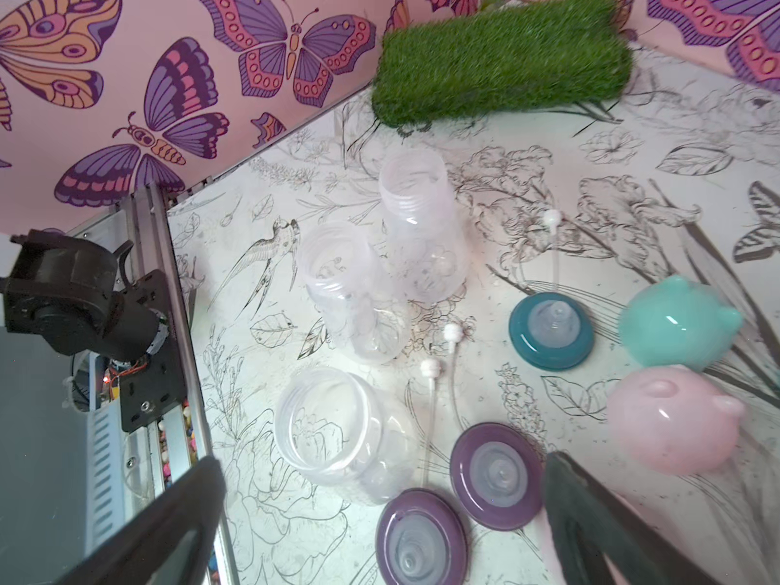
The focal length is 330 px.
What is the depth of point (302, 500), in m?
0.29
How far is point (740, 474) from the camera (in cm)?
22.8
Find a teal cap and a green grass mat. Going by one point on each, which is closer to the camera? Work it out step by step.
Teal cap: pixel (676, 319), depth ≈ 24.4 cm
Green grass mat: pixel (499, 61), depth ≈ 45.1 cm
Depths: 24.4 < 45.1
Closer: teal cap
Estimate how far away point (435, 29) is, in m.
0.54
